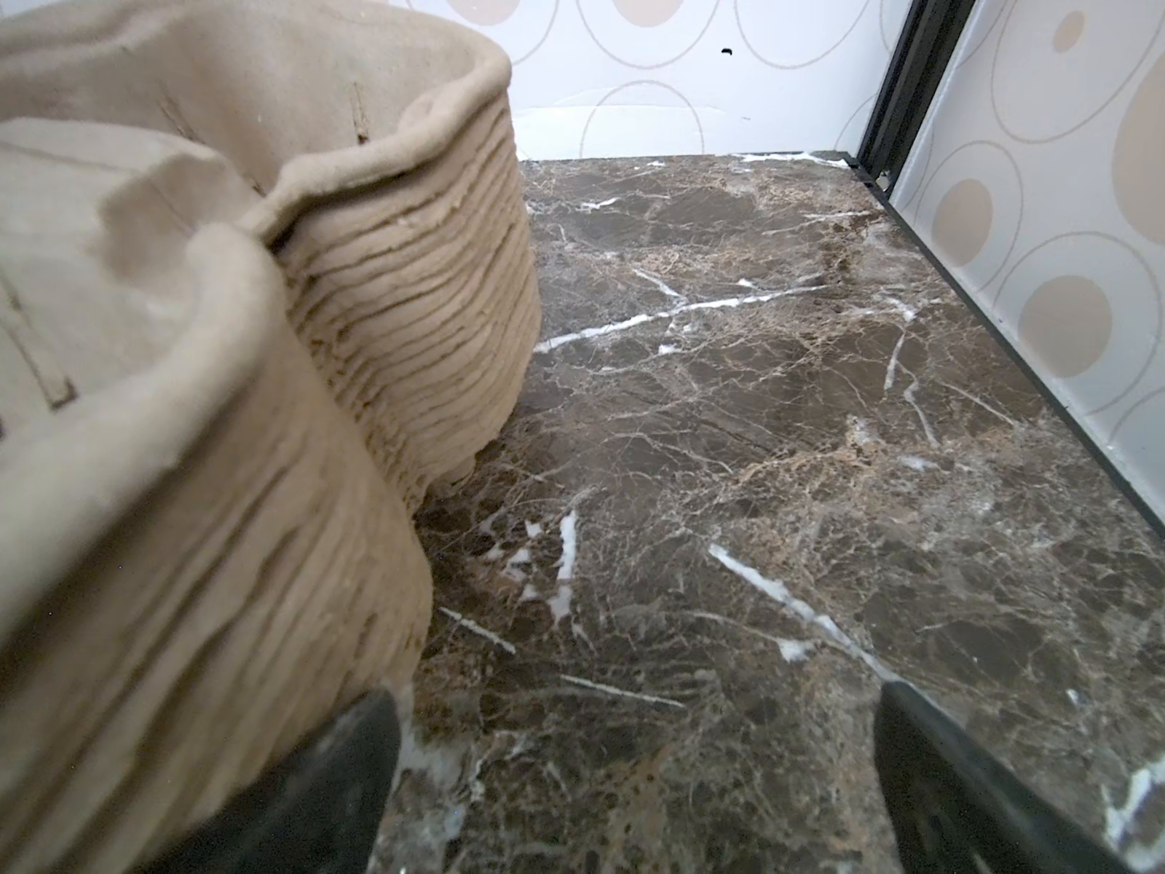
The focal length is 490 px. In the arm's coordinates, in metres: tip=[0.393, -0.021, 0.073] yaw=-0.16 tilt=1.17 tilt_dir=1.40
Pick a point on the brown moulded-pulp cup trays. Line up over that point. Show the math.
Brown moulded-pulp cup trays: pixel (162, 379)
Going straight down, the gripper lands at: (629, 770)
Gap right in the image ≈ -0.053 m
Gap up in the image ≈ 0.015 m
Image right, in the arm's axes = (cos(yaw), sin(yaw)) = (cos(-0.16), sin(-0.16)) = (0.987, -0.159)
Image up, in the arm's axes = (-sin(yaw), cos(yaw)) = (0.159, 0.987)
Move = gap right × image right + gap up × image up = -0.053 × (0.987, -0.159) + 0.015 × (0.159, 0.987) = (-0.050, 0.023) m
Goal = tip + move = (0.393, -0.021) + (-0.050, 0.023) = (0.343, 0.002) m
Distance to move = √((-0.050)² + 0.023²) = 0.055 m
Already lined up (within 0.02 m)? 0.055 ≥ 0.02, so no
